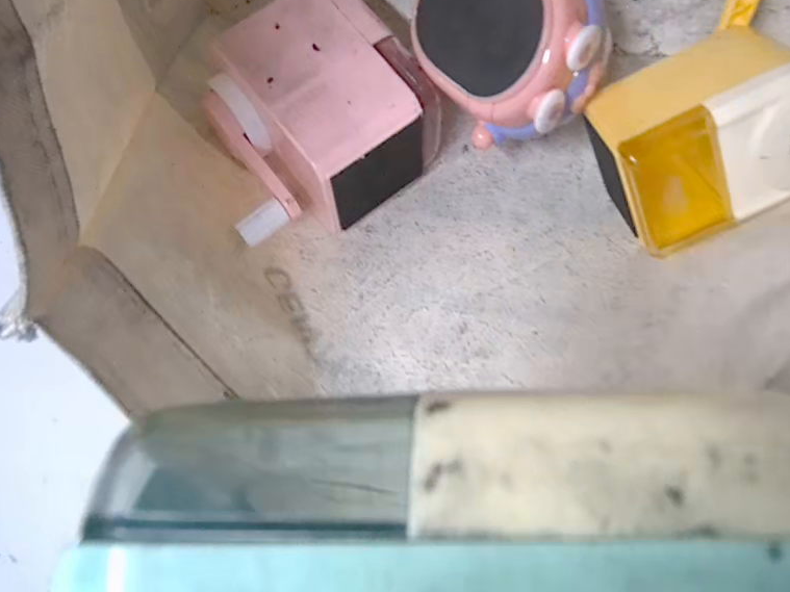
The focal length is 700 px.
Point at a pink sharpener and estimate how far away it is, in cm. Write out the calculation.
Location: (326, 102)
Edges: (240, 162), (404, 45)
Span in pixels = √((404 - 240)² + (162 - 45)²) = 201 px
Physical span ≈ 7.9 cm
Depth = focal length · physical span / span in pixels = 700 · 7.9 / 201 = 27.5 cm
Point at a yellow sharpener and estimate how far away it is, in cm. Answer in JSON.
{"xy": [715, 132], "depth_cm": 24.9}
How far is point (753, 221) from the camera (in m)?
0.26
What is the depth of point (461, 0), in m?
0.26
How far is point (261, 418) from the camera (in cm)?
6.7
